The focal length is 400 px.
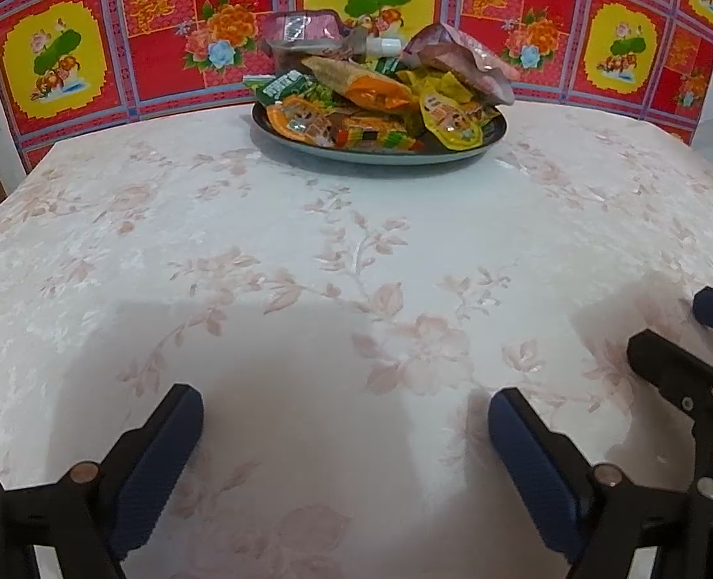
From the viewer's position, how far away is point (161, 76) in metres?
0.282

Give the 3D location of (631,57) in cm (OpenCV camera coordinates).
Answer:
(32.0, -26.3, 31.7)

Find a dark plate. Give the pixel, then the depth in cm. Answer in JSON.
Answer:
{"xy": [463, 150], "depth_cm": 20.1}

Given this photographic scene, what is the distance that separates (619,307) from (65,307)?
24.7cm

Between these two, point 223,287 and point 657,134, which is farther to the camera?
point 657,134

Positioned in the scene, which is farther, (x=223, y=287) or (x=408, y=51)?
(x=408, y=51)

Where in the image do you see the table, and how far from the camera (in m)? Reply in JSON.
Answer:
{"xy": [295, 241], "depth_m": 0.174}

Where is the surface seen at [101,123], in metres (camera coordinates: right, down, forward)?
(-0.240, -0.156, 0.295)

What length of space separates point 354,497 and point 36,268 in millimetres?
189

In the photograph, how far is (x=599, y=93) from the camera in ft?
1.159

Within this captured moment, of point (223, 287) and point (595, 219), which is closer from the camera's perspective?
point (223, 287)

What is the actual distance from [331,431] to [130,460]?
60 millimetres

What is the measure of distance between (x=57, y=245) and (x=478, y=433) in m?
0.219

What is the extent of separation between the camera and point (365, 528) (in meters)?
0.094

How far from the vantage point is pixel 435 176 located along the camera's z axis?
0.219 meters

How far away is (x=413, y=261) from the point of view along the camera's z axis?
0.167 m

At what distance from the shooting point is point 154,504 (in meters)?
0.073

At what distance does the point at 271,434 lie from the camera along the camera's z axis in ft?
0.368

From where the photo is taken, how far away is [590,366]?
0.427ft
